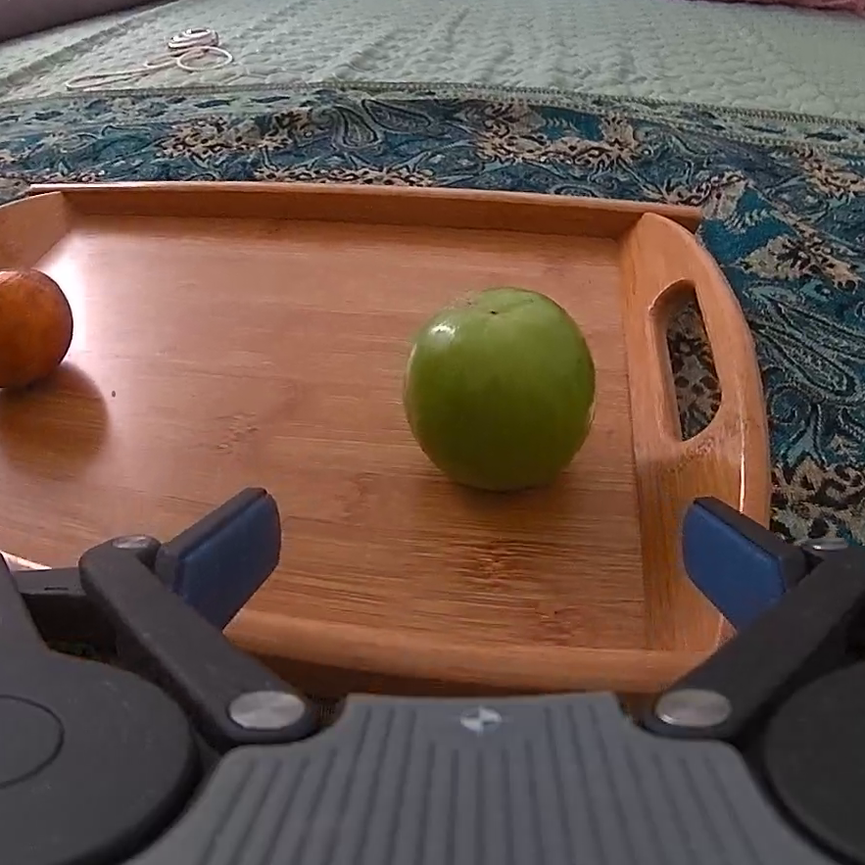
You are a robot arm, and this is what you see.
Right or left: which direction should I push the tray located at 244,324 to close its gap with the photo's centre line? right
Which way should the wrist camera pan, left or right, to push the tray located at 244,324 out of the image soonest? right
